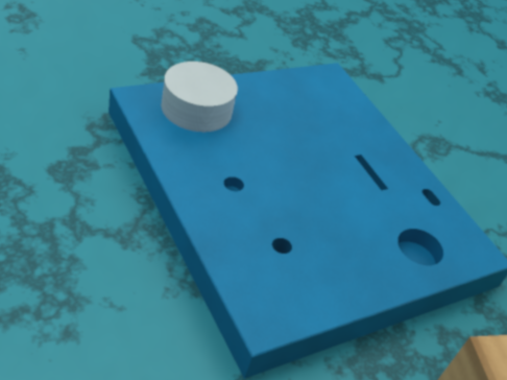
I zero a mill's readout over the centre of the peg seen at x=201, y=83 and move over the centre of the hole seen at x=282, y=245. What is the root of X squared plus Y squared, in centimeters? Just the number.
9
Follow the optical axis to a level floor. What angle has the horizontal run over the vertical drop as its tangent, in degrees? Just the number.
47
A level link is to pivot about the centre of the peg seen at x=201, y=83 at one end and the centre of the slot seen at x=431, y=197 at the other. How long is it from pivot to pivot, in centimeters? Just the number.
12
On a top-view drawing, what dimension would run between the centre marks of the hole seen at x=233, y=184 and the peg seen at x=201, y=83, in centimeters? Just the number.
5
